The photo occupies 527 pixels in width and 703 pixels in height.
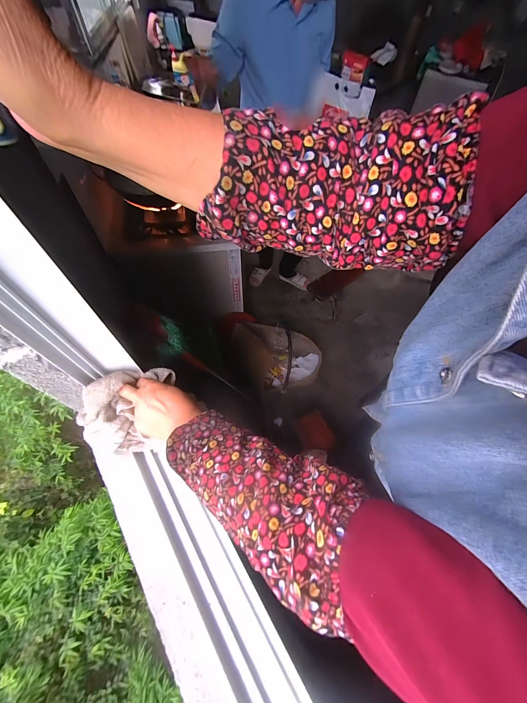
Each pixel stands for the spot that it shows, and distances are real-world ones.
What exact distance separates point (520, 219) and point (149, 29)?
2520 mm

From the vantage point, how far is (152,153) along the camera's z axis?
0.608ft

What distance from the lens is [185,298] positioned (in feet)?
4.464

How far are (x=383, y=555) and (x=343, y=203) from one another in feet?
0.839

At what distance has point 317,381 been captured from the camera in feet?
5.047

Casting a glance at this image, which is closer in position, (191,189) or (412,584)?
(412,584)

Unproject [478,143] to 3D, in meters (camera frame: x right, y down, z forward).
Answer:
(0.139, -0.133, 0.168)

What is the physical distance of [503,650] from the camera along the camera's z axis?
4.04 inches

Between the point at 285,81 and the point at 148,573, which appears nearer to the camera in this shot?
the point at 148,573

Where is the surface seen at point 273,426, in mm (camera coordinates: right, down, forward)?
(58, 421, 1481)

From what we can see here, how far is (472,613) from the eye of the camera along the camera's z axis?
11.5cm

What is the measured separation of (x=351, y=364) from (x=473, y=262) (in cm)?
150.7

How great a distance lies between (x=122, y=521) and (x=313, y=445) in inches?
33.92

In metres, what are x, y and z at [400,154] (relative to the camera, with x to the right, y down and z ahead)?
(0.097, -0.138, 0.187)

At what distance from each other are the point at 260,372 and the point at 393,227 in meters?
1.330

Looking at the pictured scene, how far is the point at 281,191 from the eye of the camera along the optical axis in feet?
0.677

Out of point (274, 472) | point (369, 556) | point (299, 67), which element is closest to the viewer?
point (369, 556)

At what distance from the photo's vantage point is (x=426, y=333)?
0.220 metres

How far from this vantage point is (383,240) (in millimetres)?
222

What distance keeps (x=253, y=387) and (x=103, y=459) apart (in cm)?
106.0

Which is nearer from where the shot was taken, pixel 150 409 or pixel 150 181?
pixel 150 181

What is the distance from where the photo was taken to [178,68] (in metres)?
1.500

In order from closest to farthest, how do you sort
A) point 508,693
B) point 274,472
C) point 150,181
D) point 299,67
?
point 508,693 < point 150,181 < point 274,472 < point 299,67
